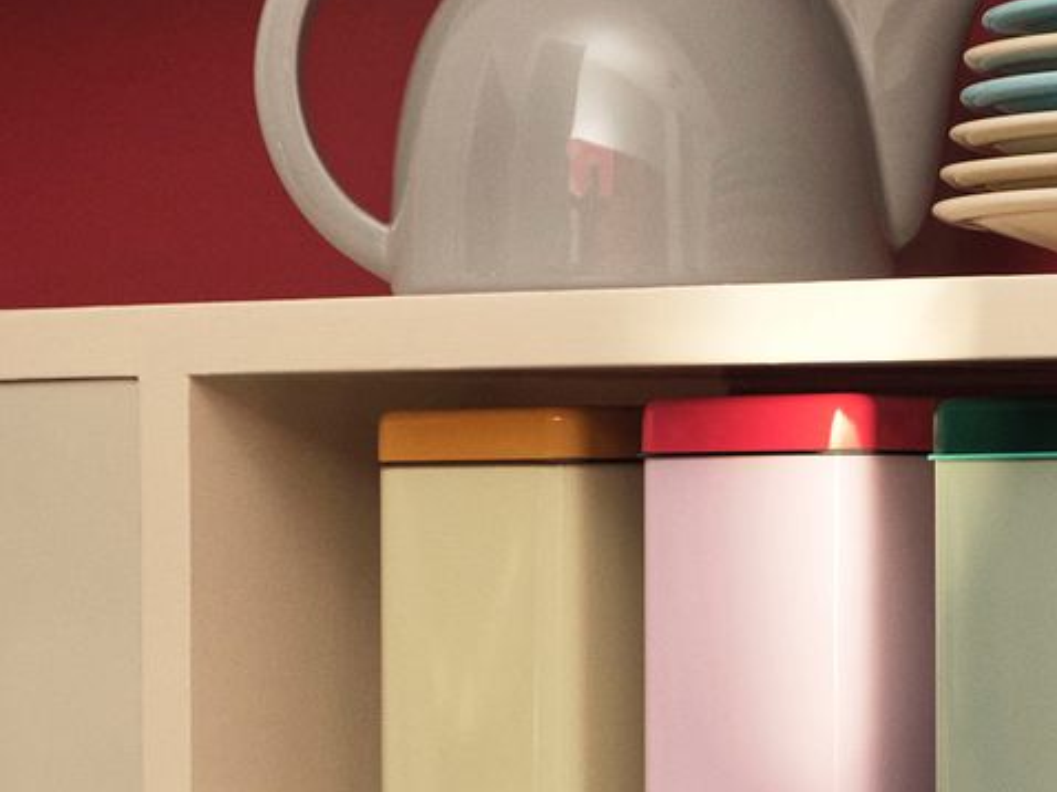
How far into the scene is the white ceramic teapot, counting from the camera? Tell me briefly. -> Looks like 1.34m.
